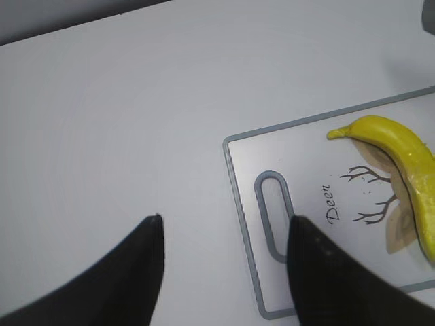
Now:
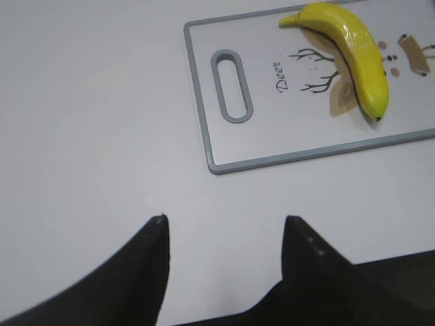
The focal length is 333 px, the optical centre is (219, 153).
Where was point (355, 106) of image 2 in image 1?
[415, 240]
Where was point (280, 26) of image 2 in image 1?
[329, 138]
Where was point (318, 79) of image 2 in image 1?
[373, 205]
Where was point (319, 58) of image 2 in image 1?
[374, 178]
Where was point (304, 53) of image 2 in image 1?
[357, 173]
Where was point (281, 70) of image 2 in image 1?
[331, 196]
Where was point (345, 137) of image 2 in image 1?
[403, 279]
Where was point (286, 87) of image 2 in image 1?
[337, 217]
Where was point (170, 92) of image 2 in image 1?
[217, 223]
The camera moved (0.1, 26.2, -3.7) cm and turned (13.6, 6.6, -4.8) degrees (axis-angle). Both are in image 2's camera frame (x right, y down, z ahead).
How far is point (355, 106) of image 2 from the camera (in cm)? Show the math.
Same point in image 1: (415, 240)
Lens distortion: small
With the camera's turn undone = (415, 240) rotated by (-13.6, -6.6, 4.8) degrees = (371, 339)
Parallax in y = 339 - 106 = 233 px
Pixels from centre = 339 - 153 = 186 px
Depth = (focal length * move down - pixels from centre * move ahead) / parallax = (333 * 26.2 - 186 * (-3.7)) / 233 = (8724.6 - (-688.2)) / 233 = 9412.8 / 233 = 40.4 cm
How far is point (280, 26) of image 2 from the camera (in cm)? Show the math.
Same point in image 1: (329, 138)
Lens distortion: small
With the camera's turn undone = (329, 138) rotated by (-13.6, -6.6, 4.8) degrees = (287, 225)
Parallax in y = 225 - 26 = 199 px
Pixels from centre = 225 - 153 = 72 px
Depth = (focal length * move down - pixels from centre * move ahead) / parallax = (333 * 26.2 - 72 * (-3.7)) / 199 = (8724.6 - (-266.4)) / 199 = 8991 / 199 = 45.2 cm
